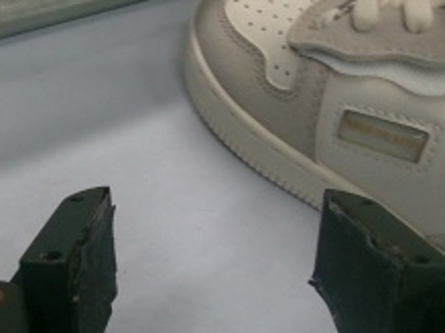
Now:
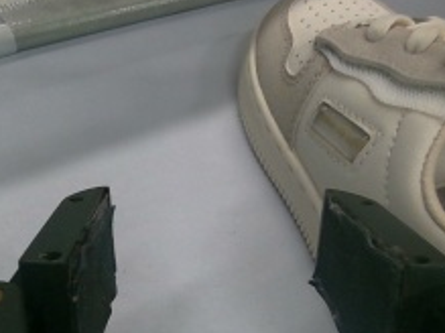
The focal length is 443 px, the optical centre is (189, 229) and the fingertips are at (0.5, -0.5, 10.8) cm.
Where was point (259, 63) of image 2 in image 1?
[216, 69]
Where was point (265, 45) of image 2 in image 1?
[218, 53]
